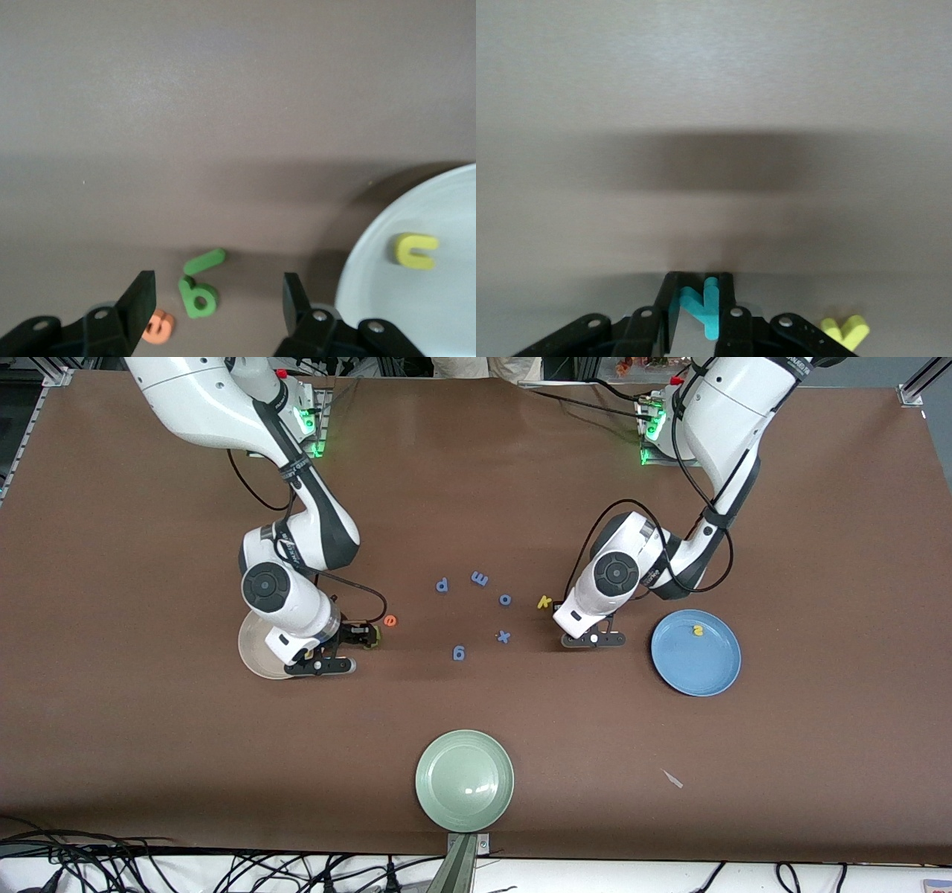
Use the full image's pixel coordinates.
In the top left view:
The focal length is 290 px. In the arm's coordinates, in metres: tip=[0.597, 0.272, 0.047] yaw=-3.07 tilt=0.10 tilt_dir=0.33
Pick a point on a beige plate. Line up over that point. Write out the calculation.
Beige plate: pixel (446, 320)
Where the gripper would land: (231, 250)
Gap right in the picture: about 0.155 m
Gap up in the picture: about -0.050 m
Picture right, in the arm's axes = (cos(yaw), sin(yaw)) = (cos(-3.07), sin(-3.07)) = (-0.997, -0.072)
Picture up, in the arm's axes = (-sin(yaw), cos(yaw)) = (0.072, -0.997)
Move = gap right * picture right + gap up * picture up = 0.155 * (-0.997, -0.072) + (-0.050) * (0.072, -0.997) = (-0.158, 0.039) m
New position = tip + move = (0.597, 0.272) + (-0.158, 0.039) = (0.439, 0.311) m
Length of the move = sqrt((-0.158)^2 + 0.039^2) = 0.163 m
Lined up to begin with (within 0.02 m)? 0.163 >= 0.02, so no
